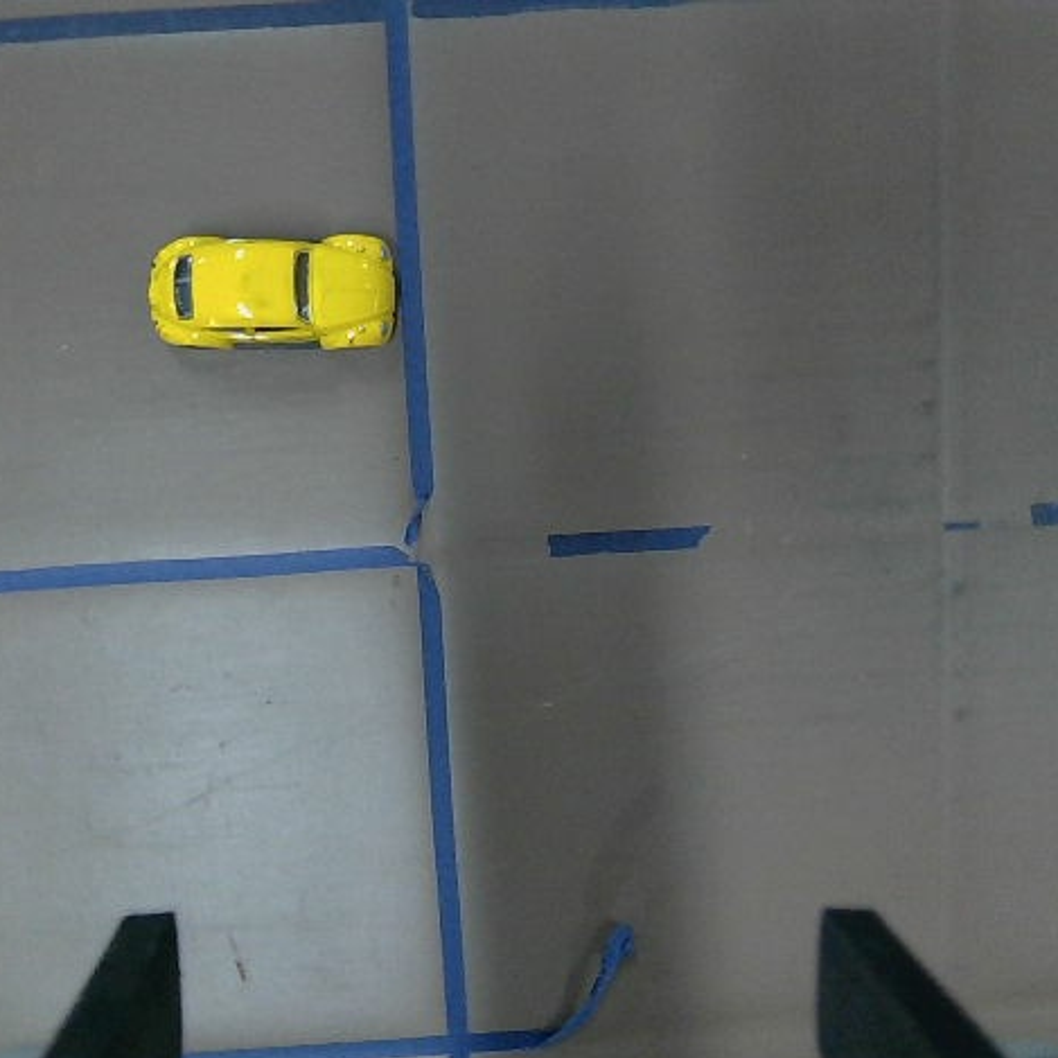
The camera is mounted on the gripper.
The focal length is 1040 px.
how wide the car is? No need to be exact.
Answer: 0.04 metres.
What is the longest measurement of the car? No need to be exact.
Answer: 0.11 metres.
